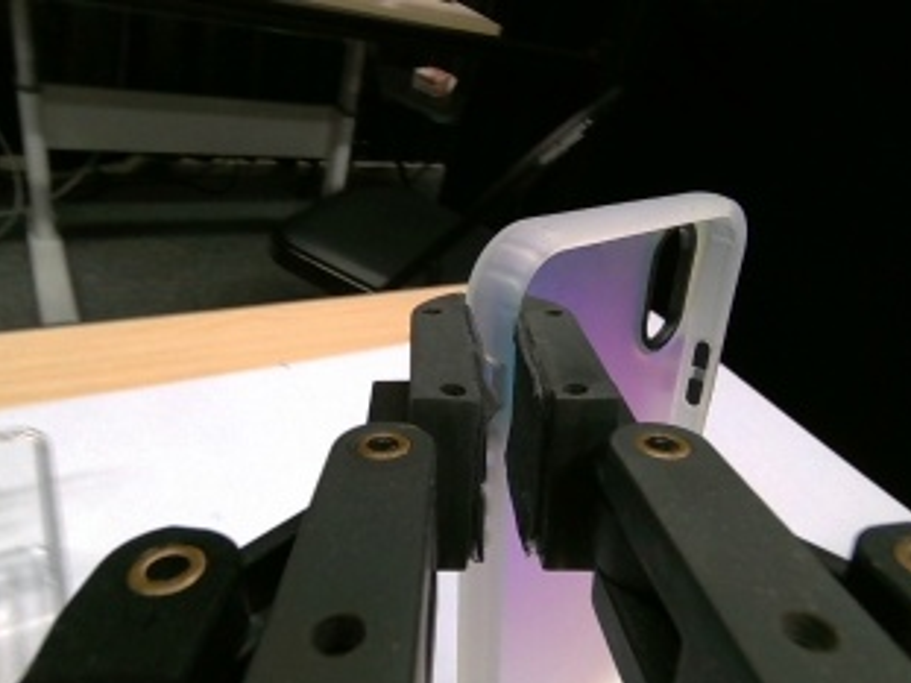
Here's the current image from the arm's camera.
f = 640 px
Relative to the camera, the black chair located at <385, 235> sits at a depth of 1112 millimetres.
